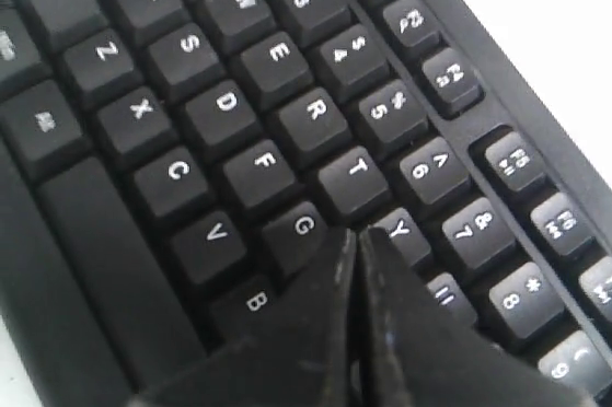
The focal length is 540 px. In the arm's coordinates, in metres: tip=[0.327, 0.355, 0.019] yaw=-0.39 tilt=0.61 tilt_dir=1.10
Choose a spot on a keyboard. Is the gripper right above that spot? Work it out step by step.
Keyboard: pixel (237, 79)
Spot straight below the gripper: (352, 295)
Offset right in the image ~ -0.031 m
Offset up in the image ~ 0.055 m
Image right, in the arm's axes = (cos(yaw), sin(yaw)) = (cos(-0.39), sin(-0.39)) = (0.925, -0.380)
Image up, in the arm's axes = (-sin(yaw), cos(yaw)) = (0.380, 0.925)
Move = offset right * image right + offset up * image up = -0.031 * (0.925, -0.380) + 0.055 * (0.380, 0.925) = (-0.008, 0.063) m
Target = tip + move = (0.327, 0.355) + (-0.008, 0.063) = (0.319, 0.418) m
Distance to move = sqrt((-0.008)**2 + 0.063**2) = 0.064 m
Lined up (within 0.02 m)? 0.064 >= 0.02, so no
